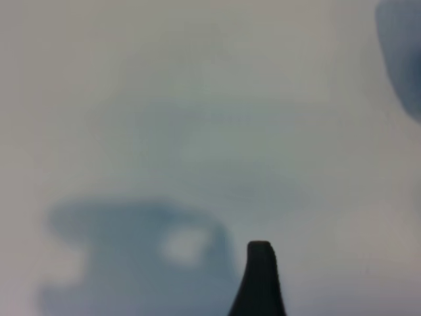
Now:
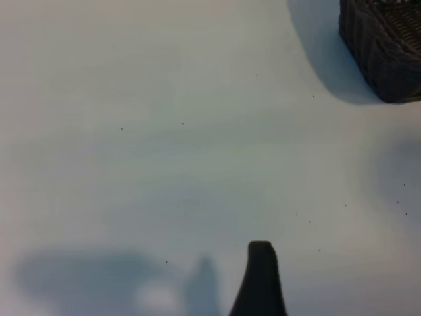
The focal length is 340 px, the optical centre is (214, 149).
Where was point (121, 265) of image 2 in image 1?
[154, 270]
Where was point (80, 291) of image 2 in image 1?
[113, 287]
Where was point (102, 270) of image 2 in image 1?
[137, 271]
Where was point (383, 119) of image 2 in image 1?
out of view
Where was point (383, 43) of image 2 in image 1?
out of view
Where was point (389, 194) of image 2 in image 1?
out of view
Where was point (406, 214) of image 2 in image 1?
out of view
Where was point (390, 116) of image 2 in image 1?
out of view
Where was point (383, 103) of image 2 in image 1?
out of view
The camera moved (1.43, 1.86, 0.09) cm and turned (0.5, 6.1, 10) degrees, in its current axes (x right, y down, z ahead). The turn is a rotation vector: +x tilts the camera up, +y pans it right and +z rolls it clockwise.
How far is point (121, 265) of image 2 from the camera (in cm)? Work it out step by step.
In image 1: (154, 270)
Lens distortion: small
Without the rotation = (154, 270) rotated by (-0.5, -6.1, -10) degrees = (139, 288)
Shift in y = 288 − 265 = 23 px
Pixels from centre = 288 − 149 = 139 px
Depth = (focal length × move down − pixels from centre × move ahead) / shift = (340 × 1.86 − 139 × 0.09) / 23 = (632.4 − 12.51) / 23 = 619.89 / 23 = 27.0 cm
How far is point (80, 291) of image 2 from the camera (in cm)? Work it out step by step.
In image 1: (113, 287)
Lens distortion: small
Without the rotation = (113, 287) rotated by (-0.5, -6.1, -10) degrees = (99, 315)
Shift in y = 315 − 291 = 24 px
Pixels from centre = 315 − 149 = 166 px
Depth = (focal length × move down − pixels from centre × move ahead) / shift = (340 × 1.86 − 166 × 0.09) / 24 = (632.4 − 14.94) / 24 = 617.46 / 24 = 25.7 cm
